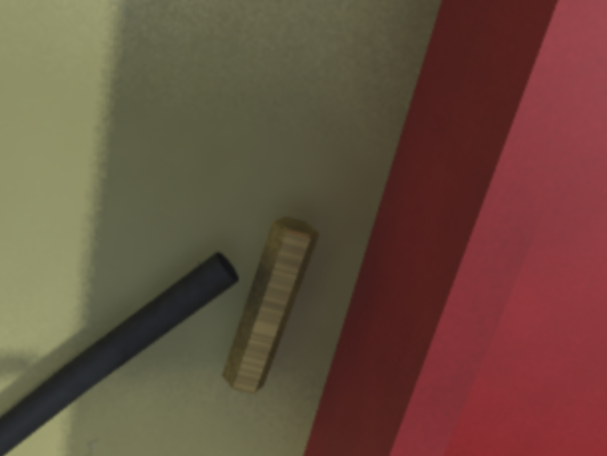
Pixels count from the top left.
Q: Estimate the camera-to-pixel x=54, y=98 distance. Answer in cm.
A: Around 12.1 cm.
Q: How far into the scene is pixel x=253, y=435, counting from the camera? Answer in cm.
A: Around 15.0 cm.
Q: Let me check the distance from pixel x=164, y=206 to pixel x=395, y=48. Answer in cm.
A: Around 4.9 cm.
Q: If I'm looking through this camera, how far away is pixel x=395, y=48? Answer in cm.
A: Around 12.5 cm.
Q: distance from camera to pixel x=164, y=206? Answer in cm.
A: Around 13.0 cm.
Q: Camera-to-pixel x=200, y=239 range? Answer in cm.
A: Around 13.3 cm.
